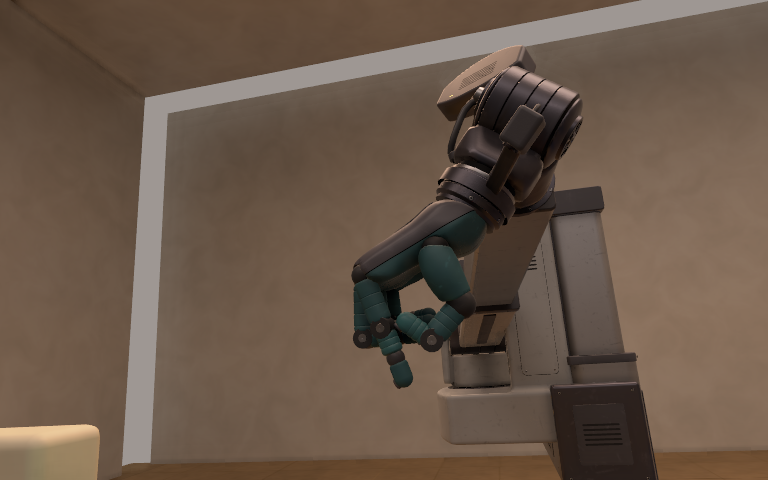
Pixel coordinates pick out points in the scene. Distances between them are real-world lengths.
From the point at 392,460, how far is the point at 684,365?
2.804 m

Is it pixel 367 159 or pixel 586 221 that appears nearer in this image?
pixel 586 221

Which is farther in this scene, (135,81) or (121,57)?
(135,81)

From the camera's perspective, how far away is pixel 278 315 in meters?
5.300

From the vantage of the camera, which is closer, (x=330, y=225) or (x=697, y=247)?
(x=697, y=247)

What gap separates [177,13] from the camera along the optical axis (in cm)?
442.1

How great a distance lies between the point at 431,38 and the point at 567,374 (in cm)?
472.0

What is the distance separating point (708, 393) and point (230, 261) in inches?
194.09

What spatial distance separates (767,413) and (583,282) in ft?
14.833

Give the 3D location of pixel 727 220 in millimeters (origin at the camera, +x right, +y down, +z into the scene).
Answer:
(3208, -182, 4520)

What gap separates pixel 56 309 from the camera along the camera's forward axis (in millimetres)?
4240

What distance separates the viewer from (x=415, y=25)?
4786mm

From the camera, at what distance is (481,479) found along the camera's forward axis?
3712mm

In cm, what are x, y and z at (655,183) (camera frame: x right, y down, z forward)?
(265.6, -55.3, 473.5)

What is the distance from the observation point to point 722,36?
4.906 metres

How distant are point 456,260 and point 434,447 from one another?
186.75 inches

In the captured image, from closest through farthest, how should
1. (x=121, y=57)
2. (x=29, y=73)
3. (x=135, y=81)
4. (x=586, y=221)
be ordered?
1. (x=586, y=221)
2. (x=29, y=73)
3. (x=121, y=57)
4. (x=135, y=81)

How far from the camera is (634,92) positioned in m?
4.978

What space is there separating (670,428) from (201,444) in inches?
180.72

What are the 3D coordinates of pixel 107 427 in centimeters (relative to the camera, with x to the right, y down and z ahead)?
(-265.0, 179.7, 463.8)

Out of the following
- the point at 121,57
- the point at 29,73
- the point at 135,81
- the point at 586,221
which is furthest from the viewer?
the point at 135,81

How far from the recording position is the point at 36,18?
172.09 inches

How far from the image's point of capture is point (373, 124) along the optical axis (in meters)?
5.562
